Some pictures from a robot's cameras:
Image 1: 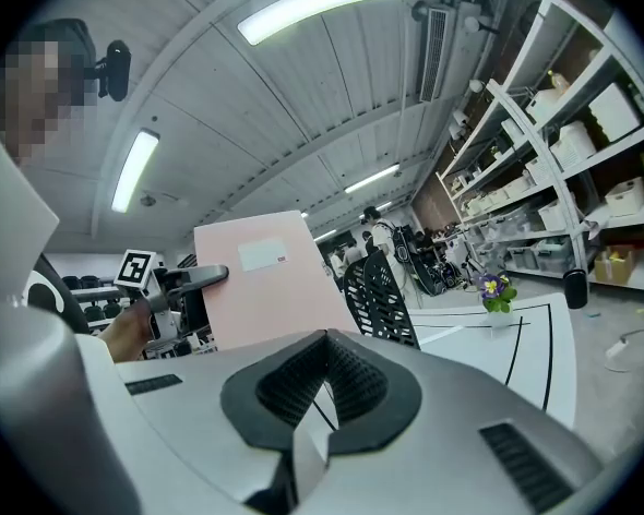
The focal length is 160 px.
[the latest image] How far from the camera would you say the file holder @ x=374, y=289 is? About 40.6 cm
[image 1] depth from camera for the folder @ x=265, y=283 About 28.9 cm
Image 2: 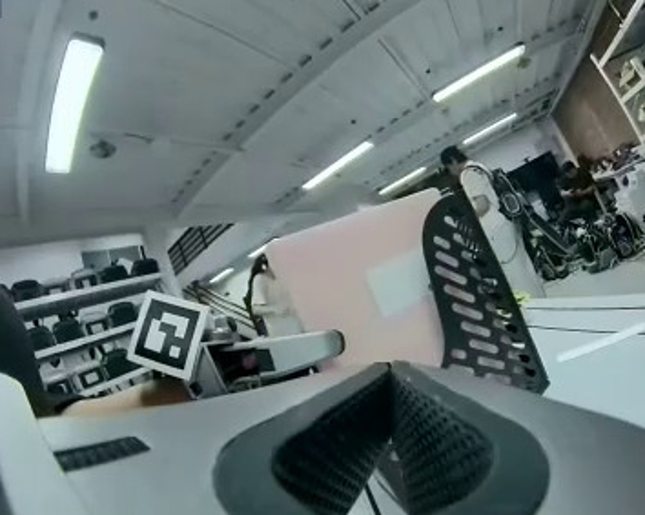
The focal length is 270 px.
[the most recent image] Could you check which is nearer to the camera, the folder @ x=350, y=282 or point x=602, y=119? The folder @ x=350, y=282
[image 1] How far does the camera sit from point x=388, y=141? About 265.5 cm
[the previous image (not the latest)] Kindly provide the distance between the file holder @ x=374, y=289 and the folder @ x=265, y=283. About 26.6 cm
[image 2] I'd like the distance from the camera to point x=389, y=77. About 278.5 cm
